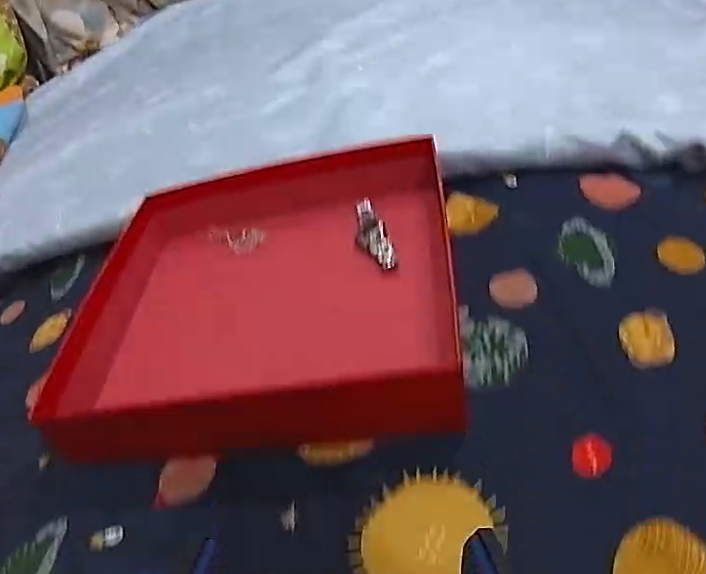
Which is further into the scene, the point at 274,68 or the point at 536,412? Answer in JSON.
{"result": "point at 274,68"}
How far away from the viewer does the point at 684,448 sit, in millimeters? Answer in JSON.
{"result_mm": 254}
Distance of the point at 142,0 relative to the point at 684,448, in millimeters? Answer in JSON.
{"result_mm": 1269}
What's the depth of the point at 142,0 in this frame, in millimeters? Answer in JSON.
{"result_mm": 1133}
